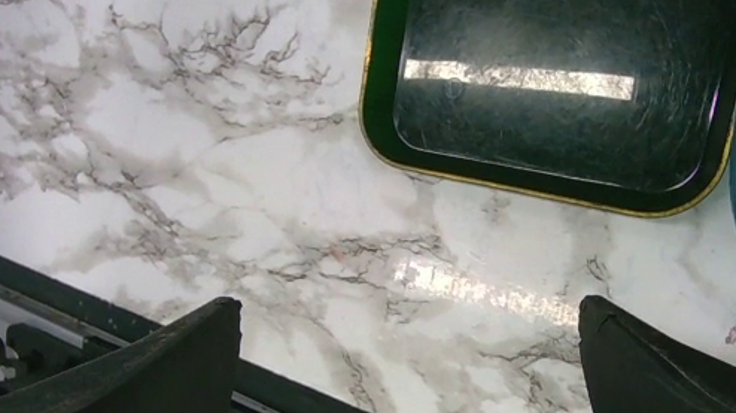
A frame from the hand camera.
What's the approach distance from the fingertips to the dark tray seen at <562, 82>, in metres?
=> 0.160
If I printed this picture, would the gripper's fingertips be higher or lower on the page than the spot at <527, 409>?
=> higher
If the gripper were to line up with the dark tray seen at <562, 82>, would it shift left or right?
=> right
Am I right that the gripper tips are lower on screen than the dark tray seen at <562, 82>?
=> yes
